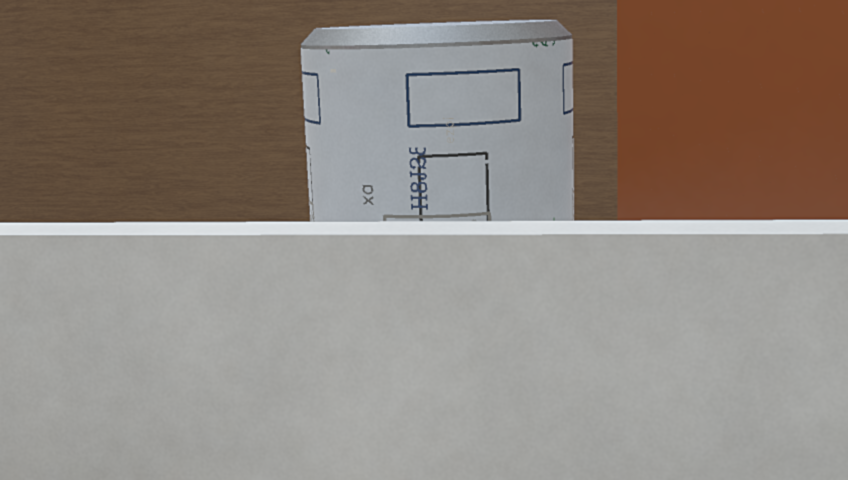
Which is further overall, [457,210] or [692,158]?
[692,158]

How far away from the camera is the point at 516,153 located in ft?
0.940

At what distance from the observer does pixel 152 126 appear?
3.401 m

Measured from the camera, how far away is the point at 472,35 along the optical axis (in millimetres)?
278

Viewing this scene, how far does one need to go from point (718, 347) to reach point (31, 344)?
0.129m

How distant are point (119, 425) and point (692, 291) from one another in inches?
4.37

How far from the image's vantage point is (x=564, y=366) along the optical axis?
0.202m

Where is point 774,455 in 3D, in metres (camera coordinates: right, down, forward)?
(0.061, 0.038, 0.198)

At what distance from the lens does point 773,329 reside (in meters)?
0.194

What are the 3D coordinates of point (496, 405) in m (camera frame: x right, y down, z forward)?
(0.013, 0.030, 0.205)

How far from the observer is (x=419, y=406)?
20.8cm

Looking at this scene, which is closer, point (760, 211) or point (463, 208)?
point (463, 208)

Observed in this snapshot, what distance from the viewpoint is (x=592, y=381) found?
20.1 centimetres

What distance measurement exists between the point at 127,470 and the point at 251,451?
2.6 centimetres

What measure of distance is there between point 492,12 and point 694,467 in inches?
116.09

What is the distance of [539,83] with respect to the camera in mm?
288

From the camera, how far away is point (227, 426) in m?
0.215

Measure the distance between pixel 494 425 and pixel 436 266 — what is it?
31 mm

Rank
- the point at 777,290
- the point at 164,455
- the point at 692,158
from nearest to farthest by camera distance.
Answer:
the point at 777,290
the point at 164,455
the point at 692,158

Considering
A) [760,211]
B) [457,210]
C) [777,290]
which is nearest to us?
[777,290]

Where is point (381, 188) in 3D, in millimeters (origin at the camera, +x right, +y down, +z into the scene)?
(-11, -13, 286)

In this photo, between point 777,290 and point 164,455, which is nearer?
point 777,290
